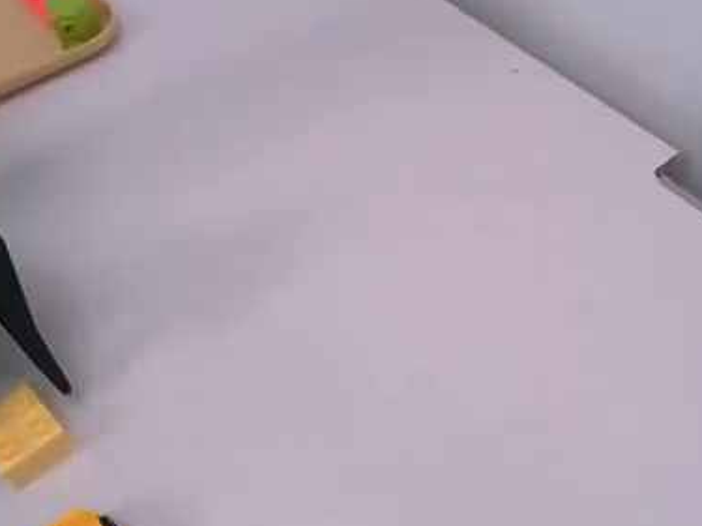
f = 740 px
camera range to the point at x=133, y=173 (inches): 18.4
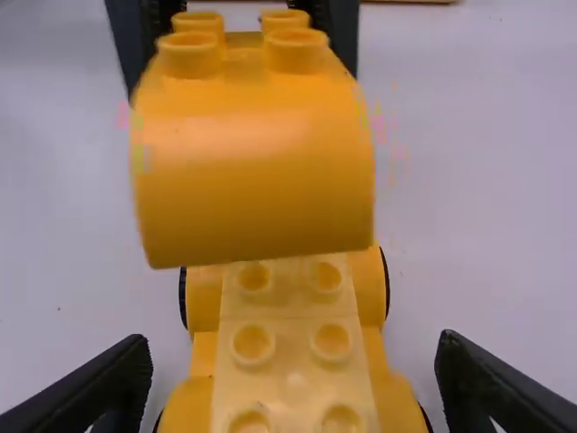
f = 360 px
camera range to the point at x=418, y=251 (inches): 5.7
